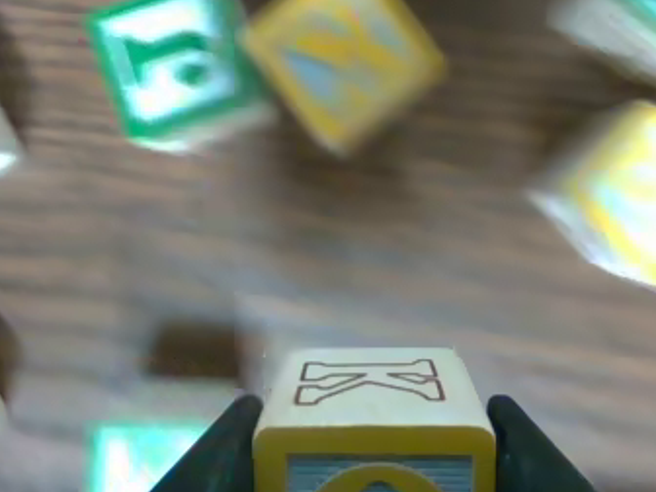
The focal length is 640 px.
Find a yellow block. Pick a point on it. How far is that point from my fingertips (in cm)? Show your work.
Where the fingertips would meet: at (357, 433), depth ≈ 9.5 cm
Yellow block: at (344, 51), depth ≈ 13.5 cm
Forward = object depth - fingertip depth = 13.5 - 9.5 = 4.0 cm
Right of the fingertips ≈ -0.3 cm
Down from the fingertips ≈ -6.7 cm
Straight-line distance = √(forward² + right² + down²) = √(4.0² + (-0.3)² + (-6.7)²) = 7.8 cm
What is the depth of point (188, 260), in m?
0.166
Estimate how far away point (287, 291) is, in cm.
16.7
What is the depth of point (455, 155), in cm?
16.7
